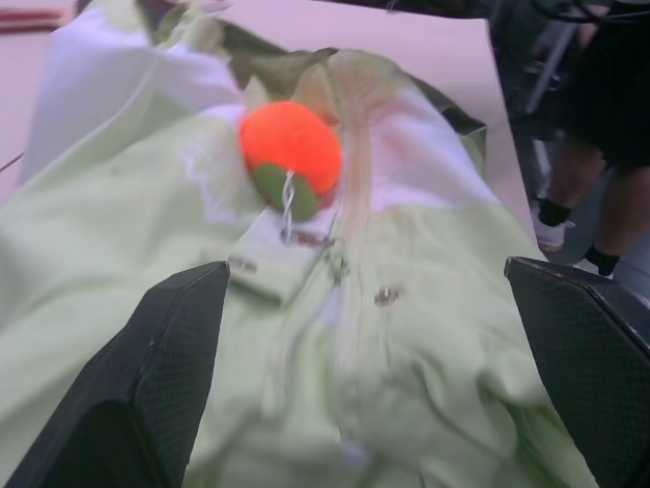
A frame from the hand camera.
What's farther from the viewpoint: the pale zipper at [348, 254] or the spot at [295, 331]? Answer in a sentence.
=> The pale zipper at [348, 254] is further.
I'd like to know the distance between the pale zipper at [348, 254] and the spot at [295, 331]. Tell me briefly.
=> approx 0.056 m
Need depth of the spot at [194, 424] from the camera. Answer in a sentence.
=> The spot at [194, 424] sits about 0.075 m away.
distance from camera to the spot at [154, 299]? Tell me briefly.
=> Around 0.074 m.
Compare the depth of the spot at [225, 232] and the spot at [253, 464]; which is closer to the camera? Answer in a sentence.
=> I'd say the spot at [253, 464].
